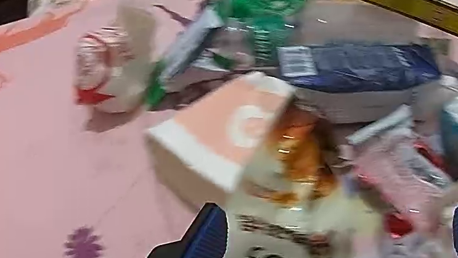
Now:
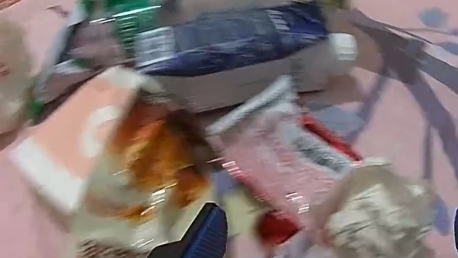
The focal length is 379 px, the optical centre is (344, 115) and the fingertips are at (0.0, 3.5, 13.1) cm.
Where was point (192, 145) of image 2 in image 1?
[323, 150]
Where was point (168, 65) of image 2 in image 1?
[313, 81]
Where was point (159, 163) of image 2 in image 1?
[303, 160]
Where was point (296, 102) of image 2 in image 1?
[412, 128]
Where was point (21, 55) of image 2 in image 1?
[149, 43]
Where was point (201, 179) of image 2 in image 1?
[330, 180]
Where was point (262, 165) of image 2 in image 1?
[384, 175]
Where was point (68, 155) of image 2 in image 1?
[217, 142]
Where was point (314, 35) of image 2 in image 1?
[429, 74]
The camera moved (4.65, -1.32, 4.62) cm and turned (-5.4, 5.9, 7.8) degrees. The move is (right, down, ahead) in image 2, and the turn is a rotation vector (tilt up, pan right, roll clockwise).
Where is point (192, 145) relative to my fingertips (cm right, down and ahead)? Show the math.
Match in image 1: (323, 150)
Lens distortion: too large to triangulate
Estimated depth ≈ 18.6 cm
Right of the camera ≈ -7.9 cm
Down from the camera ≈ 1.5 cm
Offset = (right, down, depth) - fingertips = (-7.9, 1.5, 18.6) - (0.0, 3.5, 13.1) = (-7.9, -2.0, 5.5) cm
Between the fingers? no
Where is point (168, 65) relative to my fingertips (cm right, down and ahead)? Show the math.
Match in image 1: (313, 81)
Lens distortion: too large to triangulate
Estimated depth ≈ 19.2 cm
Right of the camera ≈ -9.7 cm
Down from the camera ≈ -2.8 cm
Offset = (right, down, depth) - fingertips = (-9.7, -2.8, 19.2) - (0.0, 3.5, 13.1) = (-9.7, -6.3, 6.1) cm
Between the fingers? no
